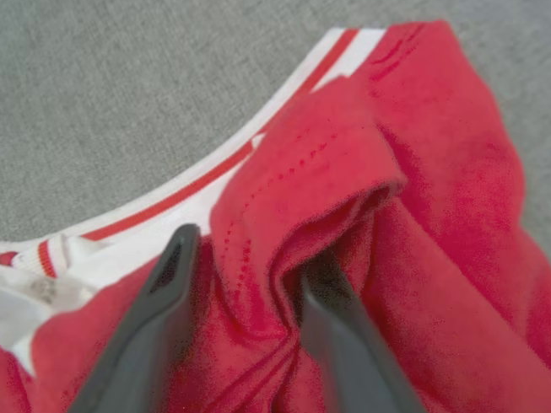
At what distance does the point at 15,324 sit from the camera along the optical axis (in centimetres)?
11.5

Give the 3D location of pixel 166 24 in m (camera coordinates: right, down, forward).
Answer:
(-0.037, -0.063, 0.139)

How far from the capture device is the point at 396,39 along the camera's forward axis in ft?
0.387

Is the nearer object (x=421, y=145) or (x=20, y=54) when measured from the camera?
(x=421, y=145)

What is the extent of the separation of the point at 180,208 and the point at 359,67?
0.066m

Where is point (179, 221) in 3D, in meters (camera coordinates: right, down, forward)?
(-0.030, 0.004, 0.124)

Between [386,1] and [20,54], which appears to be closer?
[386,1]

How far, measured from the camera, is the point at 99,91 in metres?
0.140

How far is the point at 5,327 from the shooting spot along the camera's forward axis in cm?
11.5

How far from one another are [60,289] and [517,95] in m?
0.142

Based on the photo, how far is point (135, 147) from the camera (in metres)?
0.134

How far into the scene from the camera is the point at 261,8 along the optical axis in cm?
13.3

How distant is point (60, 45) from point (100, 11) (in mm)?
20

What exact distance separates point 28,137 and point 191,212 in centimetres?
7.5

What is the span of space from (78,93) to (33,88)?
21mm

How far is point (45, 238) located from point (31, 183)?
0.076ft

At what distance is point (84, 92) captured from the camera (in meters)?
0.142

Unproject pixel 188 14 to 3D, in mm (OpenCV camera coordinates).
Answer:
(-30, -65, 137)

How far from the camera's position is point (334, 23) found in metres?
0.127

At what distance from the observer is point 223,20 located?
134 millimetres
